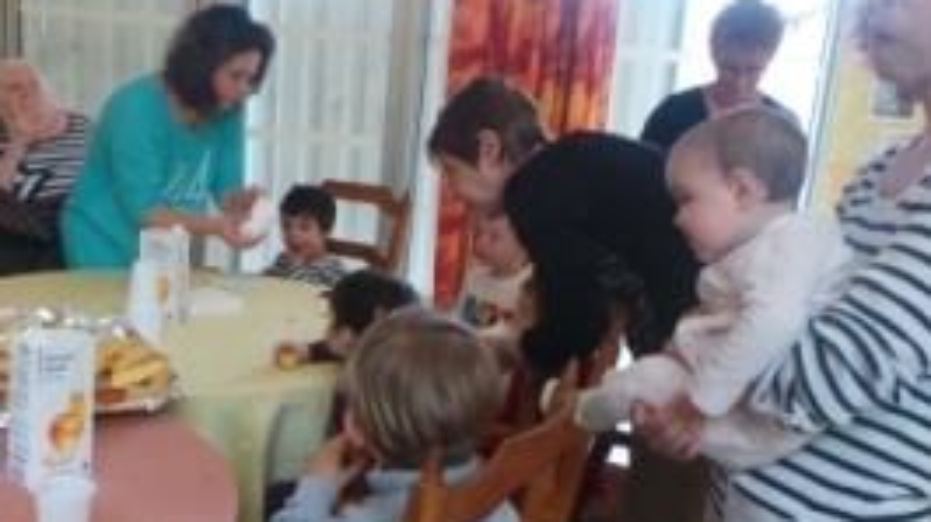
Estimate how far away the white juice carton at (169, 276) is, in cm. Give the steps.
Edge pixels: (167, 227), (167, 318)
True span ~ 17.7 cm
Span in pixels = 318 - 227 = 91 px
Focal length ~ 1270 px
Distance = focal length * true span / span in pixels = 1270 * 17.7 / 91 = 247.0 cm
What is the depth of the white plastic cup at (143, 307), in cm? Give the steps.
Edge pixels: (150, 260), (144, 339)
True span ~ 14.4 cm
Span in pixels = sqrt((150 - 144)**2 + (339 - 260)**2) = 79 px
Distance = focal length * true span / span in pixels = 1270 * 14.4 / 79 = 231.5 cm
